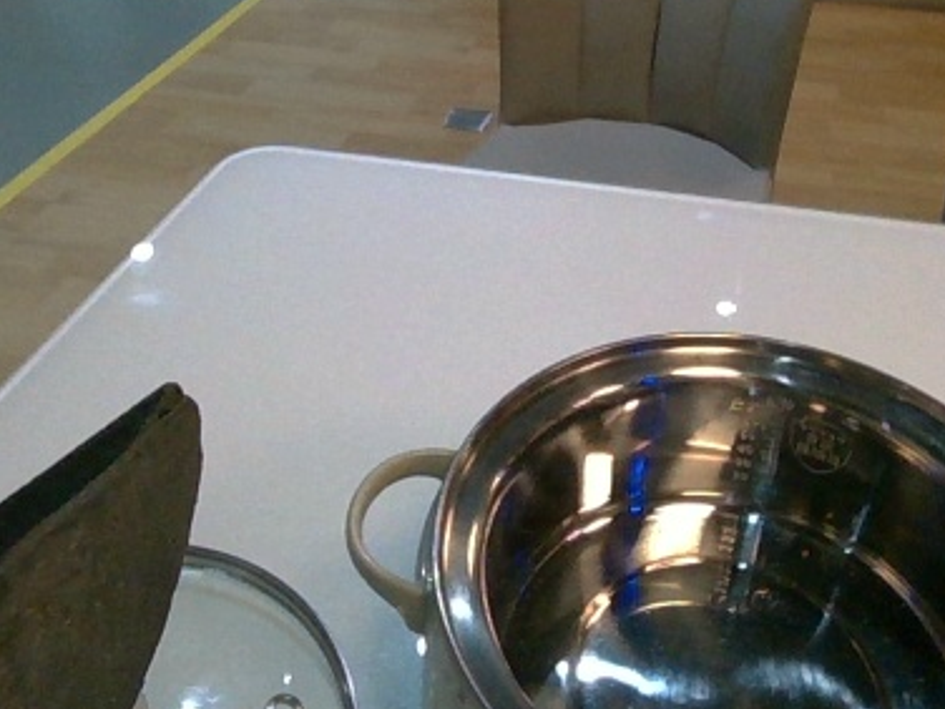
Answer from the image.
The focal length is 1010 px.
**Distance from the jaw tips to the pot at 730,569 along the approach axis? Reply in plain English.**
Measured along the approach axis, the fingertips are short of the pot at 730,569 by 238 mm.

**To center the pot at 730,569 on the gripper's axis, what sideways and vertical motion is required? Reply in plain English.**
The sideways and vertical offset from the gripper's axis to the pot at 730,569 is 88 mm right and 298 mm down.

